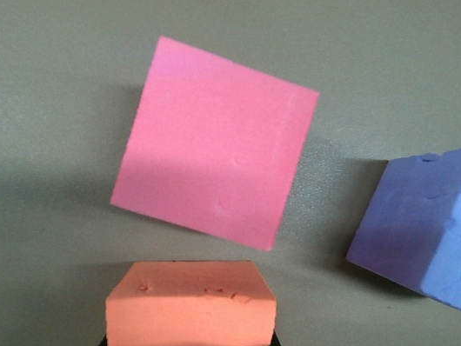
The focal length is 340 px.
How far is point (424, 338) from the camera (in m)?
0.191
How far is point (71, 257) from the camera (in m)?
0.172
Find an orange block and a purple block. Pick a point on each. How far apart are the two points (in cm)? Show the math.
Orange block: at (190, 324), depth ≈ 12.1 cm
Purple block: at (423, 236), depth ≈ 13.4 cm
Offset in the image plane ≈ 9.7 cm
Depth offset = 13.4 − 12.1 = 1.3 cm
Straight-line distance = √(offset in the image plane² + depth offset²) = √(9.7² + 1.3²) = 9.8 cm
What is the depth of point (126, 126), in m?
0.170
